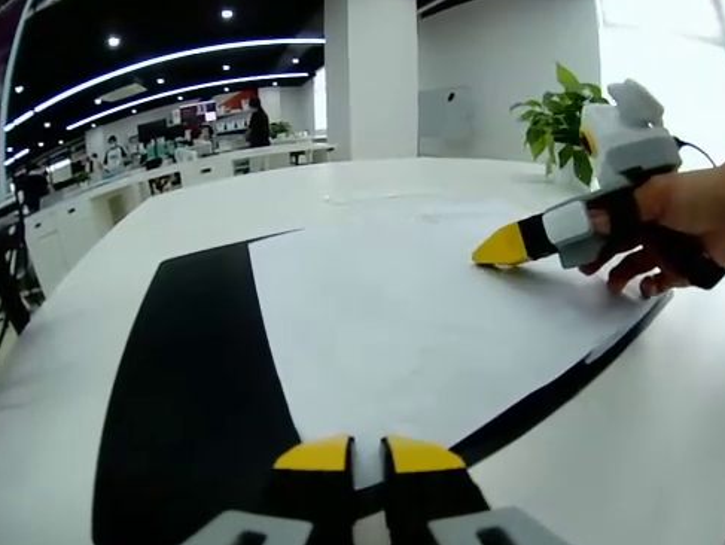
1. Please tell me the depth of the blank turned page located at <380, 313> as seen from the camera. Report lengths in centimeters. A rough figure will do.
About 20cm.
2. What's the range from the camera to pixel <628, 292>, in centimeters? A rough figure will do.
About 19cm.
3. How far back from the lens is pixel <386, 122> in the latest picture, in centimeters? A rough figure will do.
About 274cm.
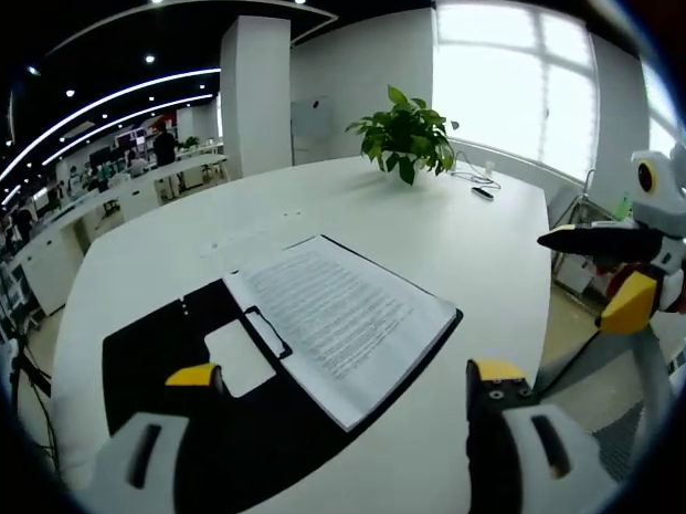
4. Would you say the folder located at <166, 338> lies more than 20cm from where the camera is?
Yes.
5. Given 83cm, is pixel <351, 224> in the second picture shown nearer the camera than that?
Yes.
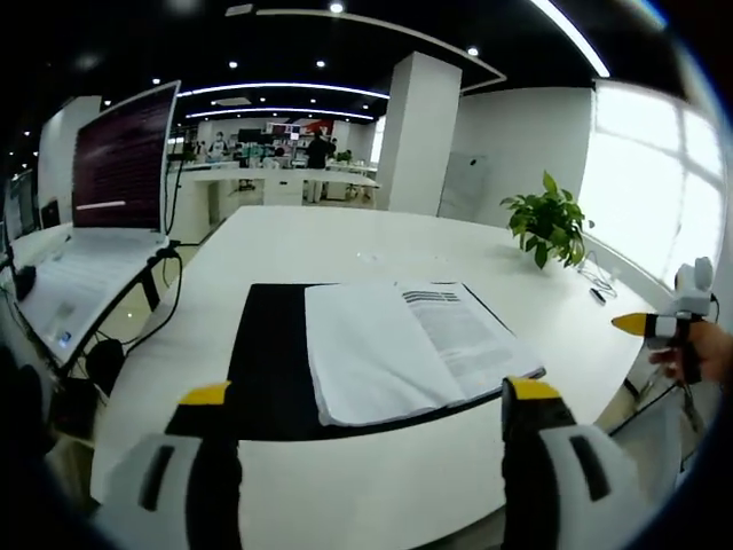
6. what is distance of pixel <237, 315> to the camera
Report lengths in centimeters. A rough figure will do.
About 36cm.
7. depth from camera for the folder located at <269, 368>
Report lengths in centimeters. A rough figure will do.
About 28cm.
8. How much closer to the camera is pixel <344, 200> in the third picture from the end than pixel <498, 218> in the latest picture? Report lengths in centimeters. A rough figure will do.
224cm.
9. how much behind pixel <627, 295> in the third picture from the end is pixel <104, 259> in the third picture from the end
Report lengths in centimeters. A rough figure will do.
About 16cm.
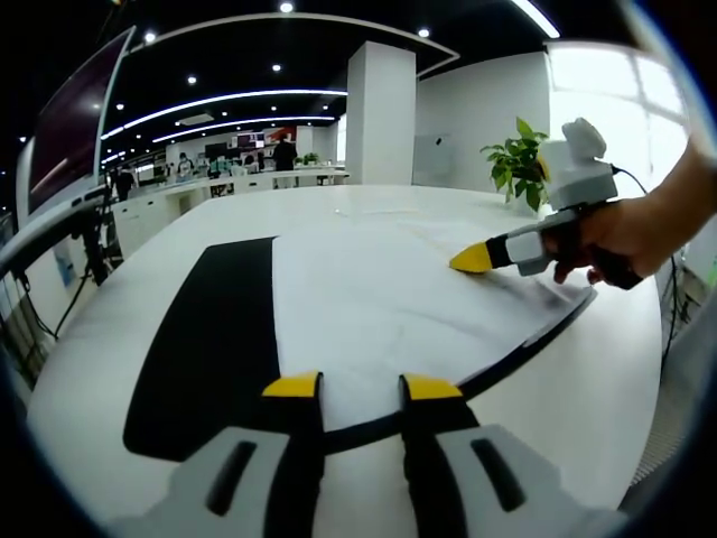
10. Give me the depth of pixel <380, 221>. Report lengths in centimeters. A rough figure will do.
About 44cm.
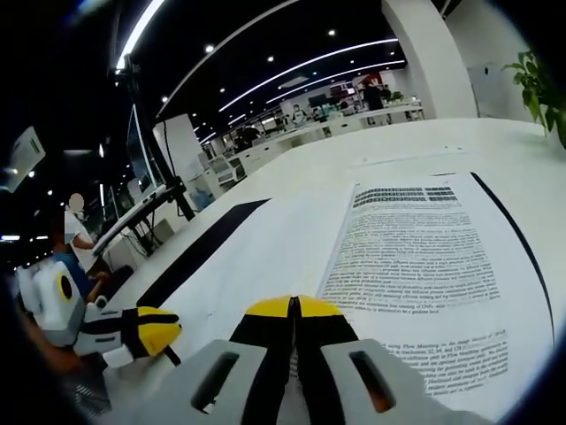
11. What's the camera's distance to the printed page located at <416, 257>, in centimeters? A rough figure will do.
About 11cm.
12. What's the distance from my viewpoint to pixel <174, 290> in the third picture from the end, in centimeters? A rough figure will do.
About 38cm.
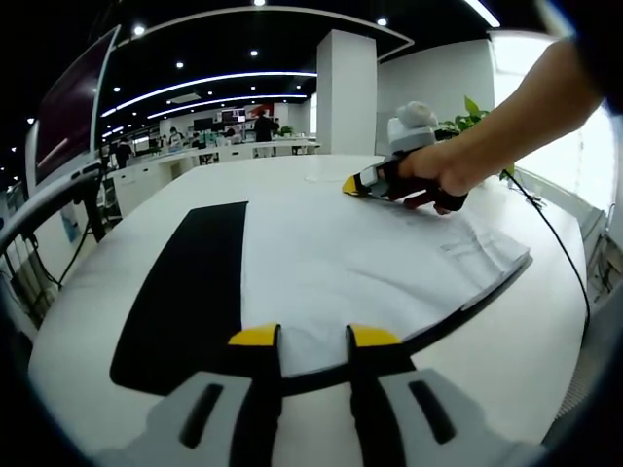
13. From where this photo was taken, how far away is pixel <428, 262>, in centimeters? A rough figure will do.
About 17cm.
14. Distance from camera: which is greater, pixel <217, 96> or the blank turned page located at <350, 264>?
Pixel <217, 96>.
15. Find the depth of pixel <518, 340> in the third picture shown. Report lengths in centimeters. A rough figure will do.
About 38cm.
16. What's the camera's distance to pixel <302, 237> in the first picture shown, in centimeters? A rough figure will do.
About 34cm.
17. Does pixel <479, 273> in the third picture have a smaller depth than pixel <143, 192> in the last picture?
Yes.
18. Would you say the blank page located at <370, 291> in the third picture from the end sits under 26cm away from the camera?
Yes.
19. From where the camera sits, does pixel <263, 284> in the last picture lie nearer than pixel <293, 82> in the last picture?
Yes.
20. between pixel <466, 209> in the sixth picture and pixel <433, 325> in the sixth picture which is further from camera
Pixel <466, 209> in the sixth picture.
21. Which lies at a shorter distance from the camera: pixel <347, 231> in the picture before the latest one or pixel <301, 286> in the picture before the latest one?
Pixel <301, 286> in the picture before the latest one.
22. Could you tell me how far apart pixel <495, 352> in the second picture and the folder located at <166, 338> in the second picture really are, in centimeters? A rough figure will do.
About 45cm.
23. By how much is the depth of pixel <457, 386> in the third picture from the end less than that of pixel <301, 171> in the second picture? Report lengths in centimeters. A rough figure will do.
91cm.
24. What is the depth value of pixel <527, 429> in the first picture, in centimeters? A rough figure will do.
About 12cm.
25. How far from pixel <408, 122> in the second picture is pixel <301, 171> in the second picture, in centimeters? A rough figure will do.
About 54cm.
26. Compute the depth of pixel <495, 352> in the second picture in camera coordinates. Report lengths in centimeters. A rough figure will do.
About 23cm.
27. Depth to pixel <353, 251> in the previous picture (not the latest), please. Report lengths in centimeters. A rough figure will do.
About 15cm.
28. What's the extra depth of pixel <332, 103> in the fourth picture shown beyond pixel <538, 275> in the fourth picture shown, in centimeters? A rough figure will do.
About 510cm.
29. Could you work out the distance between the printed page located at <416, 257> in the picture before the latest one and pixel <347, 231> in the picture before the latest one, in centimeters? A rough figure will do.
About 8cm.
